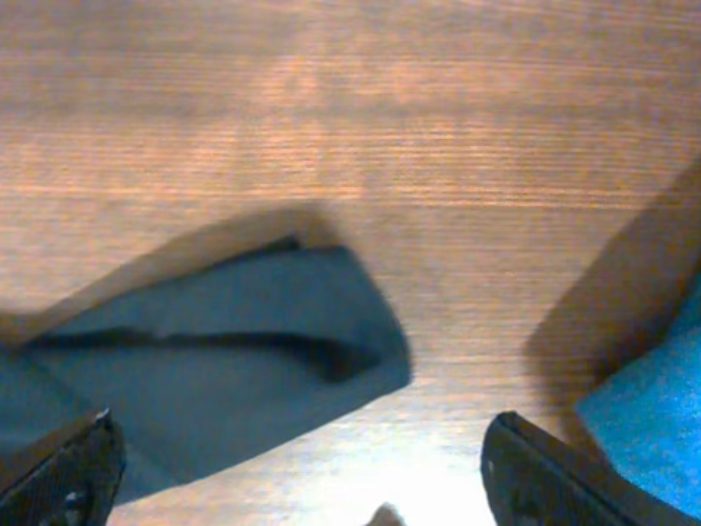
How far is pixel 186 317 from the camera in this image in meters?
0.20

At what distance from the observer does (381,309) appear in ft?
0.73

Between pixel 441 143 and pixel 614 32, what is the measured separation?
0.357 ft

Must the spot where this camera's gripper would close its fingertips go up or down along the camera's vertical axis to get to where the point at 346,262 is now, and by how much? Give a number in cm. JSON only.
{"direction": "up", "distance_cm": 3.5}

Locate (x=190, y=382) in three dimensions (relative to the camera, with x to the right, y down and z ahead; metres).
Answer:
(-0.070, 0.052, 0.201)

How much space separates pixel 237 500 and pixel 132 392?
2.72 inches

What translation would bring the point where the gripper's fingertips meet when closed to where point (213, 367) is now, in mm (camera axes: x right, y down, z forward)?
(-50, 11, 109)

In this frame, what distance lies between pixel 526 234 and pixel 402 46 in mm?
109

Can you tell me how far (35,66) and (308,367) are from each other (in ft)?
0.60

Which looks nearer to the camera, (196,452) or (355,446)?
(196,452)

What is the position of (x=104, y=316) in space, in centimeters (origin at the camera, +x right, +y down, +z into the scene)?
(-10.7, 2.3, 19.7)

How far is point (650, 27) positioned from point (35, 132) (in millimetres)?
305

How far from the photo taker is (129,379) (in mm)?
196

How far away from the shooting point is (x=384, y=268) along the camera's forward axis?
8.93 inches

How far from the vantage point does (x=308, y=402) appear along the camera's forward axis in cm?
21.0

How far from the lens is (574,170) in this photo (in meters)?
0.25

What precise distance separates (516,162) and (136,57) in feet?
0.61

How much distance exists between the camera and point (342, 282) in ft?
0.71

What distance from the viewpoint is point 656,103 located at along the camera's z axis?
25.6 centimetres

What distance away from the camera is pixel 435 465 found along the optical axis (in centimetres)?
23.0

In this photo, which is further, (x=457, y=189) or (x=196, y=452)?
(x=457, y=189)

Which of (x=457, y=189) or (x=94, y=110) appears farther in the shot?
(x=457, y=189)

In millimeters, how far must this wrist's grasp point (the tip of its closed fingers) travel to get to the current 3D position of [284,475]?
138

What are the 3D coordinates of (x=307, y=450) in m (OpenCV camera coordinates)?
(-0.020, 0.087, 0.218)

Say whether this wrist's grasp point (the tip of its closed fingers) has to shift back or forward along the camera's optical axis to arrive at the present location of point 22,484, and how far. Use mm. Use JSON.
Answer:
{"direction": "back", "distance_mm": 35}
